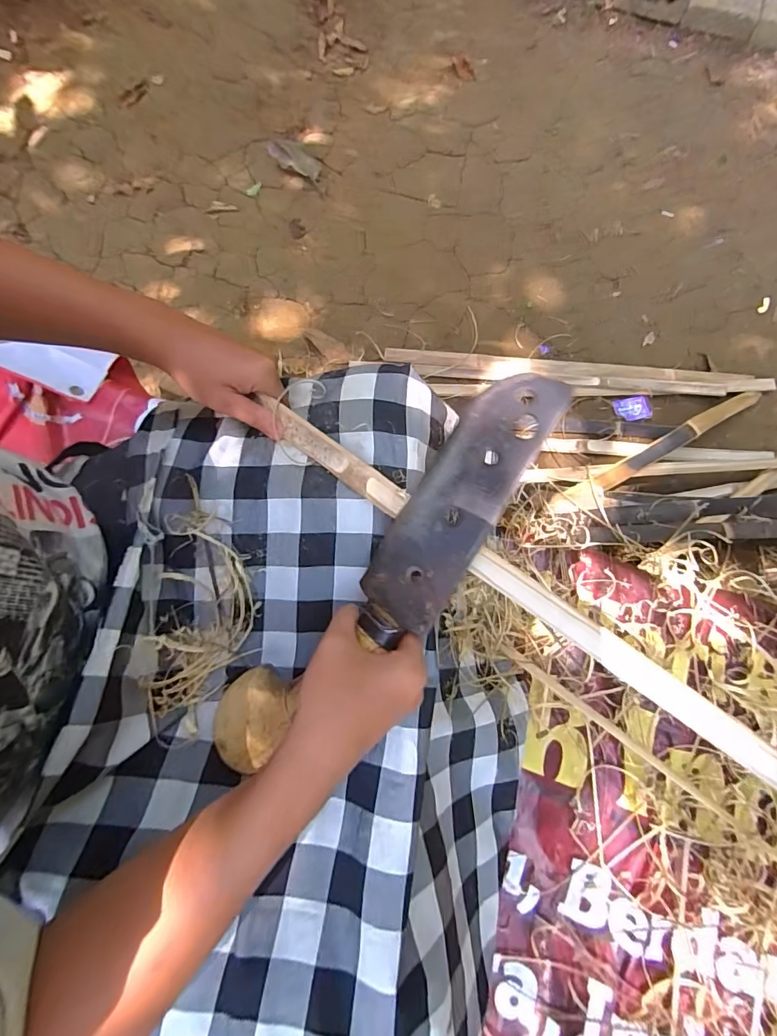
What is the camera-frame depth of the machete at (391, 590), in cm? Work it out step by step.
Opposite edges: (565, 384), (234, 772)
Physical size parallel to the image plane ≈ 38.5 cm
Size in pixels = √((565 - 234)² + (772 - 384)²) = 510 px
Focal length ≈ 450 px
Distance = focal length × physical size / size in pixels = 450 × 38.5 / 510 = 34.0 cm
